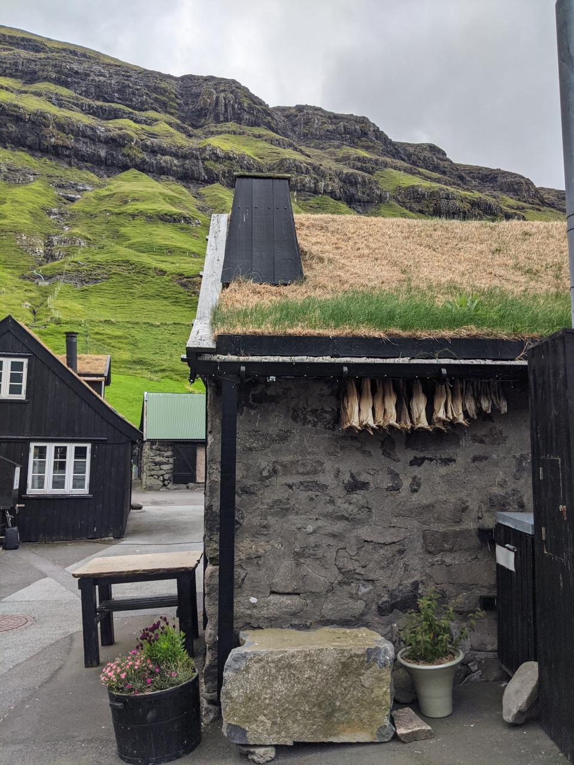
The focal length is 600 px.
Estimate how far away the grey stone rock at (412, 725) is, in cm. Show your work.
Edge pixels: (395, 734), (430, 726)
Physical size ≈ 26.3 cm
Size in pixels = √((430 - 395)² + (734 - 726)²) = 36 px
Distance = focal length · physical size / size in pixels = 600 · 26.3 / 36 = 438.3 cm
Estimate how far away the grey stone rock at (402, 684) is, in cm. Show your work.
Edge pixels: (398, 664), (400, 704)
Physical size ≈ 33.7 cm
Size in pixels = √((400 - 398)² + (704 - 664)²) = 40 px
Distance = focal length · physical size / size in pixels = 600 · 33.7 / 40 = 505.5 cm
